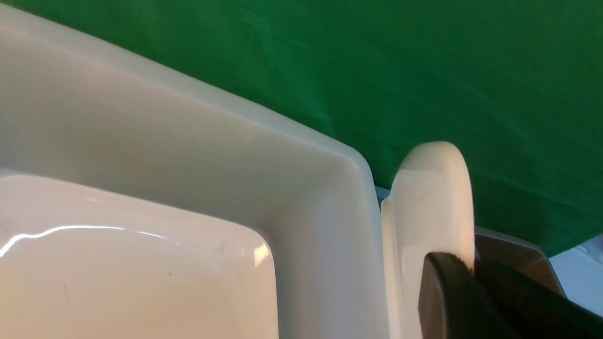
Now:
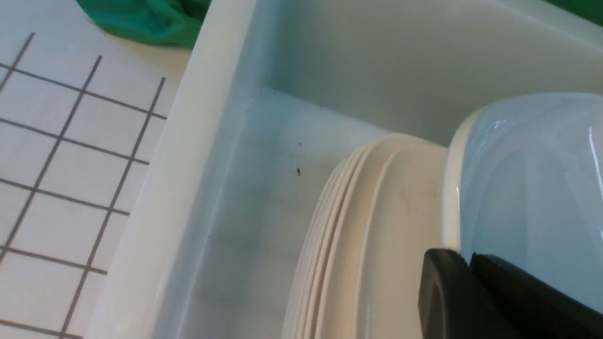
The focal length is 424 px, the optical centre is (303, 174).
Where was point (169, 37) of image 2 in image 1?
out of view
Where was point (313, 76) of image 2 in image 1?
out of view
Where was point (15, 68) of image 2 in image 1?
out of view
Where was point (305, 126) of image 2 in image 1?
out of view
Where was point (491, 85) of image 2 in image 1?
[163, 151]
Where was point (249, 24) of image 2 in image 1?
out of view
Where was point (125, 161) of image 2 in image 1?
out of view
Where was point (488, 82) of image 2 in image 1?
[158, 148]
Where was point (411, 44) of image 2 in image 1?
[76, 118]
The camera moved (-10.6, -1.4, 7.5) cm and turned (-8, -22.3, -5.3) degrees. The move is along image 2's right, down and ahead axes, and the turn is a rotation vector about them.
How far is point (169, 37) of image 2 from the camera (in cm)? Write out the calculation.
In image 1: out of view, so can't triangulate
Depth by eye ≈ 35.0 cm
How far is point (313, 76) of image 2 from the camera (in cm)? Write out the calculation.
In image 1: out of view, so can't triangulate
Depth by eye ≈ 33.6 cm
